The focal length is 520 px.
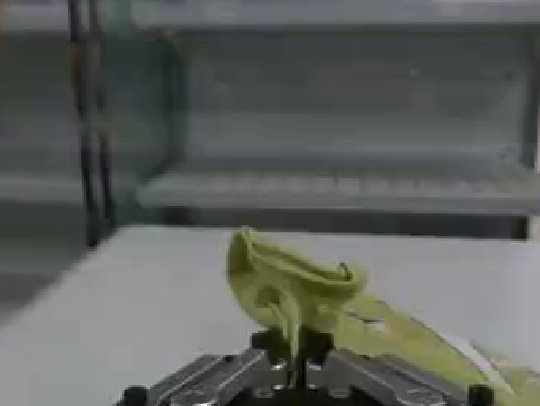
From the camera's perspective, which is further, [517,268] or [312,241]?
[312,241]

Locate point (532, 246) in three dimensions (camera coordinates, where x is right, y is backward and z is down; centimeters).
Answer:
(29.4, -58.8, 4.9)

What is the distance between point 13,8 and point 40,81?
1.241 ft

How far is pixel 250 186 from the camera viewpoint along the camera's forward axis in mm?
1126

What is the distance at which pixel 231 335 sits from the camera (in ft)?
1.30

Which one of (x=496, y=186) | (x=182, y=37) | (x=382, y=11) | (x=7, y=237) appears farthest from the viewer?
(x=7, y=237)

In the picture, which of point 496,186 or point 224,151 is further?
point 224,151

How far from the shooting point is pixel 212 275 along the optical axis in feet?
1.66

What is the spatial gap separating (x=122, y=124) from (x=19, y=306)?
24.22 inches

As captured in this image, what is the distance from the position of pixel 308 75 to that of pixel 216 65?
0.797ft

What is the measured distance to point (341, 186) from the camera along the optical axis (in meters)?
1.12

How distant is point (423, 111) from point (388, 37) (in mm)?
208

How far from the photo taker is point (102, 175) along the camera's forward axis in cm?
99.5

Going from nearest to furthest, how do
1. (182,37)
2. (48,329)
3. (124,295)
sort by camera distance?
(48,329)
(124,295)
(182,37)

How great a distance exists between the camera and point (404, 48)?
4.340 ft

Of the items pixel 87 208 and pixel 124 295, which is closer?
pixel 124 295

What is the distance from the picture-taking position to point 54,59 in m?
1.40

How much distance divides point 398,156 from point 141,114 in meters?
0.66

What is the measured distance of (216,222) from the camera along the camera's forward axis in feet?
4.74

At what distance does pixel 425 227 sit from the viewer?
1.38 meters

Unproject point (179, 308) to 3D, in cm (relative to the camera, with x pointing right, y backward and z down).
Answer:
(-7.7, -44.0, 8.9)

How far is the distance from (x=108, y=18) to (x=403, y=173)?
2.344 feet

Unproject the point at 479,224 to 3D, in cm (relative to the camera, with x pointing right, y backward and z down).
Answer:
(54.1, -136.3, 5.6)
